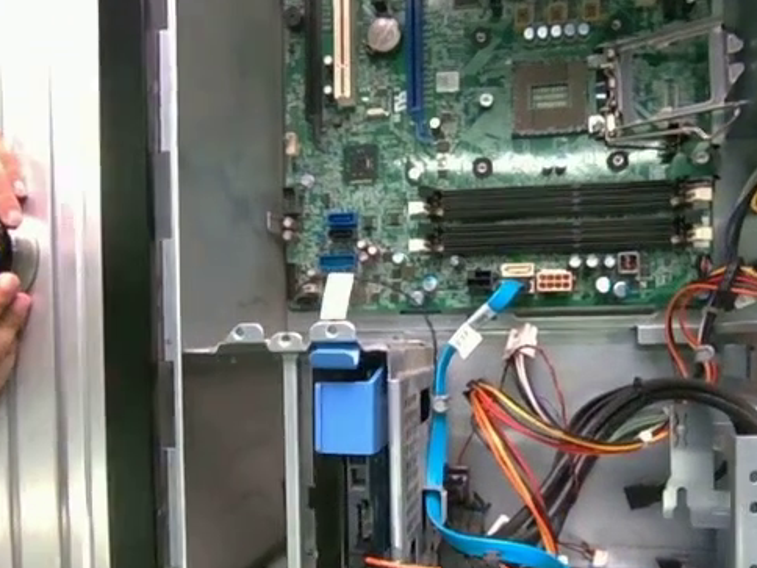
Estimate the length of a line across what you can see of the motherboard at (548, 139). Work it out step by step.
Physical size ≈ 24.5 cm
Edges: (285, 139), (712, 139)
Size in the image = 712 − 285 = 427 px
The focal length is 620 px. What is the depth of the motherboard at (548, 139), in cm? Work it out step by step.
Distance from the camera = focal length × physical size ÷ size in the image = 620 × 24.5 ÷ 427 = 35.6 cm
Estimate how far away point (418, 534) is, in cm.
27.7
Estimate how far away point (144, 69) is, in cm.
22.2
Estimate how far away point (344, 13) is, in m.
0.36
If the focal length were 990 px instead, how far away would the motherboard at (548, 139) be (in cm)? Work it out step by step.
Distance from the camera = focal length × physical size ÷ size in the image = 990 × 24.5 ÷ 427 = 56.8 cm
